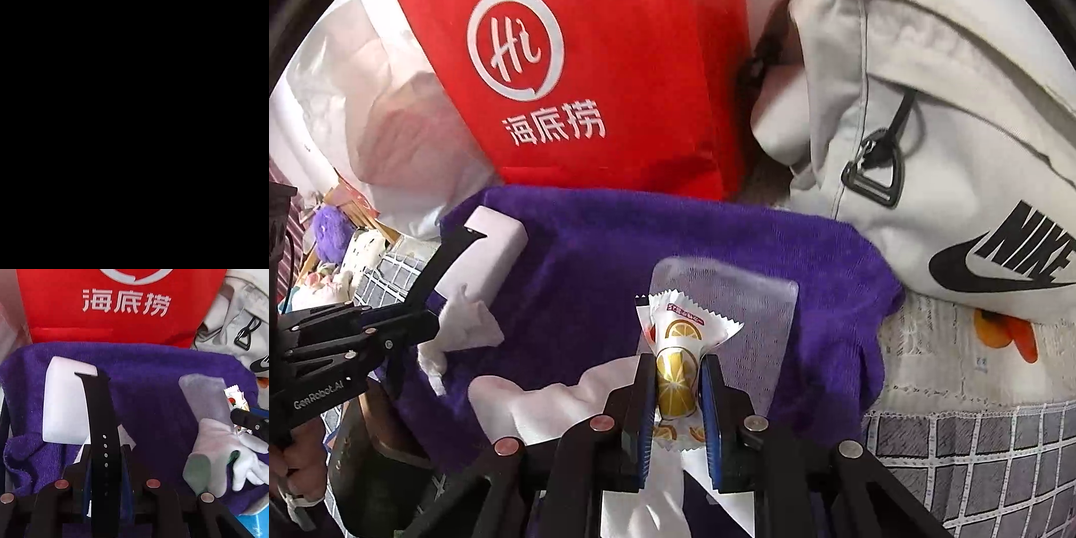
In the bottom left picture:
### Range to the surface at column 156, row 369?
23.5 centimetres

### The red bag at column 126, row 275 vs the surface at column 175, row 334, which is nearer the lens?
The red bag at column 126, row 275

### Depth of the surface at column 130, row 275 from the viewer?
14.1 centimetres

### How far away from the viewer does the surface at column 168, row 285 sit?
15.8 centimetres

